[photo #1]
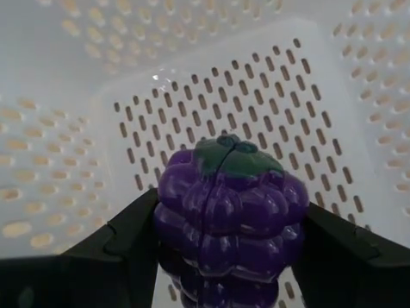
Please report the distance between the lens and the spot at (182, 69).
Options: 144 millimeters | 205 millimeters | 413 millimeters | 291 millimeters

144 millimeters

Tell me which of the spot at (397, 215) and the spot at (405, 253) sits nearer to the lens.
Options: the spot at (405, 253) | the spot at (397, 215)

the spot at (405, 253)

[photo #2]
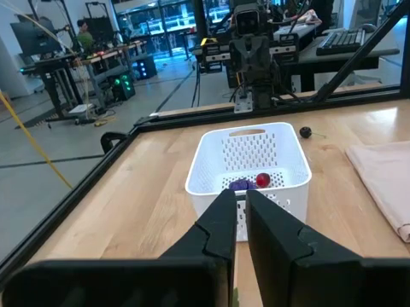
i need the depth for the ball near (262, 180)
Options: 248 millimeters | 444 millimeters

444 millimeters

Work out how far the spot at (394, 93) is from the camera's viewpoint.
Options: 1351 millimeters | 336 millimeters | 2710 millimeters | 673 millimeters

673 millimeters

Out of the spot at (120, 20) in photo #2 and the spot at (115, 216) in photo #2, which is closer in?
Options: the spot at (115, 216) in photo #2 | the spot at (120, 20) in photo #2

the spot at (115, 216) in photo #2

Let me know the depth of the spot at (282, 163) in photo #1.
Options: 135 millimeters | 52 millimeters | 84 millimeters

135 millimeters

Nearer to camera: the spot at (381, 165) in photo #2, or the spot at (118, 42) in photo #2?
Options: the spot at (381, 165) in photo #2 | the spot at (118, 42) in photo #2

the spot at (381, 165) in photo #2

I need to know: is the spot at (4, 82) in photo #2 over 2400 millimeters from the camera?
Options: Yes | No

Yes

